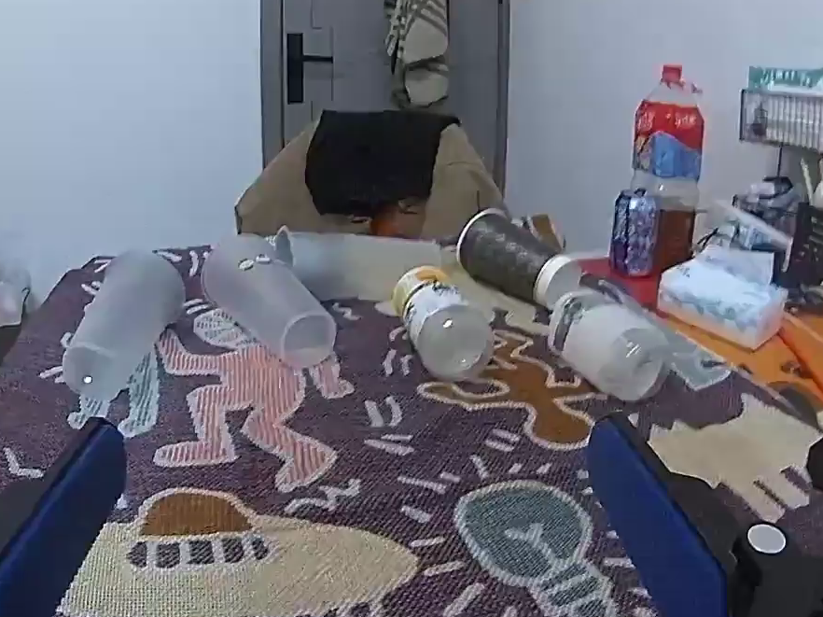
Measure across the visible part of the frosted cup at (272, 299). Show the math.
Real size ≈ 7.0 cm
Edge pixels: (241, 326), (298, 279)
Apparent size = √((298 − 241)² + (326 − 279)²) = 74 px
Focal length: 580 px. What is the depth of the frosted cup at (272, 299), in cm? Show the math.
Distance = focal length × real size / apparent size = 580 × 7.0 / 74 = 54.9 cm
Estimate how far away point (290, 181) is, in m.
1.281
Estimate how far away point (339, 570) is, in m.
0.281
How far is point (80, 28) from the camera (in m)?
1.656
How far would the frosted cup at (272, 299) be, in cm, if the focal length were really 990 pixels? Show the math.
Distance = focal length × real size / apparent size = 990 × 7.0 / 74 = 93.6 cm
